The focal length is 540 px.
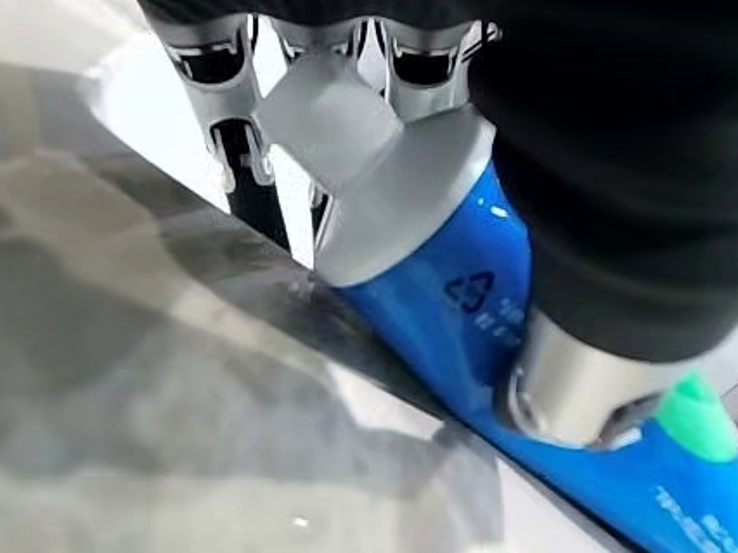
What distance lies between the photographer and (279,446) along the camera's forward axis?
11.1 cm

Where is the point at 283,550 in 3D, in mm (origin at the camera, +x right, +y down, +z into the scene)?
(-15, 48, 98)

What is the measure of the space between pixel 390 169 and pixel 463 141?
0.017 meters

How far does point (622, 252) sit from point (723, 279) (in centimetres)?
1.3

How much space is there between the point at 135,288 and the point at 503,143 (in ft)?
0.246

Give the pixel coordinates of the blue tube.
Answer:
(581,482)

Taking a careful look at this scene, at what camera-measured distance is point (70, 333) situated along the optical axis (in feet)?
0.308

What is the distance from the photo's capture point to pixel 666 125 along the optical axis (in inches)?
2.14

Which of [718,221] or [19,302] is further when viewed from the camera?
[19,302]

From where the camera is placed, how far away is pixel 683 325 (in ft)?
0.274

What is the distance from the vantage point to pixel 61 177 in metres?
0.111

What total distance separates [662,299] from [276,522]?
7.6cm

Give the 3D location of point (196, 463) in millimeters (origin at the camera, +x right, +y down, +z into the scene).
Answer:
(-30, 33, 97)

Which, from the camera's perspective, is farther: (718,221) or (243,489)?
(243,489)

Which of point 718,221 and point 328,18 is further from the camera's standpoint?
point 328,18

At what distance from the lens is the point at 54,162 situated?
0.366ft

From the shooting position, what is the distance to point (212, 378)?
0.358 ft

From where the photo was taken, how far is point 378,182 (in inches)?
4.84
